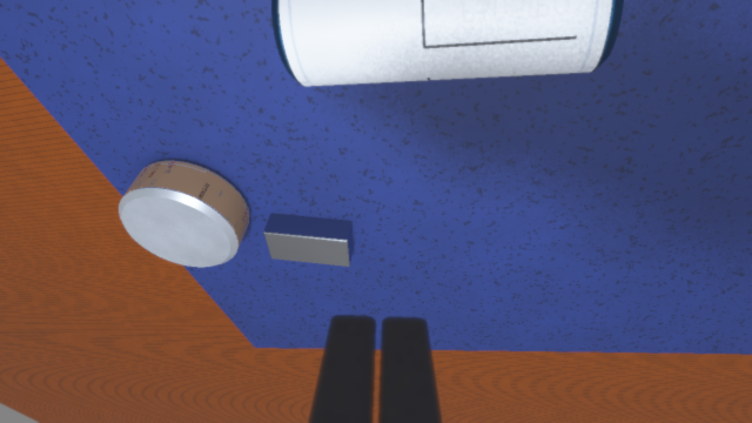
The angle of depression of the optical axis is 42°.
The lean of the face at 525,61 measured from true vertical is 67°.
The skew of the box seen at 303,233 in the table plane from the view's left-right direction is 1°.
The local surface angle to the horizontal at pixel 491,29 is 11°.
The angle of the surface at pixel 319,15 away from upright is 58°.
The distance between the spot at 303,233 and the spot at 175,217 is 3.4 in.
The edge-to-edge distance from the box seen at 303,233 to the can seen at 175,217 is 0.6 in.
